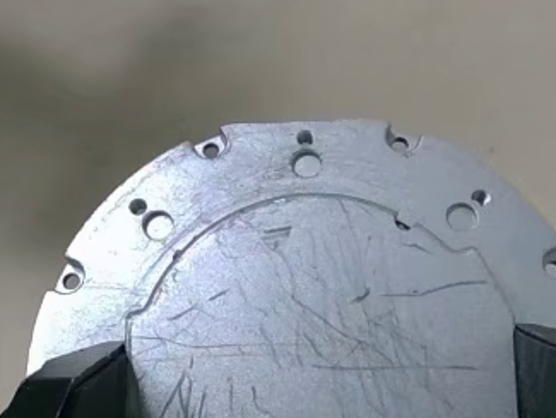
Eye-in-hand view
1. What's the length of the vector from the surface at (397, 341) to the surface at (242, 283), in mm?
about 24 millimetres
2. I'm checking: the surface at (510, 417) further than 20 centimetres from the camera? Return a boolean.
false
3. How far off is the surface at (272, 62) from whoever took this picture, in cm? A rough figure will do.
about 20 centimetres
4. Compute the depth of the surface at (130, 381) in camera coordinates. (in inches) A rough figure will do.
about 4 inches
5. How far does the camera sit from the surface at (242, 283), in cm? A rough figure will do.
about 10 centimetres
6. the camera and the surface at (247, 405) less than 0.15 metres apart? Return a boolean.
true
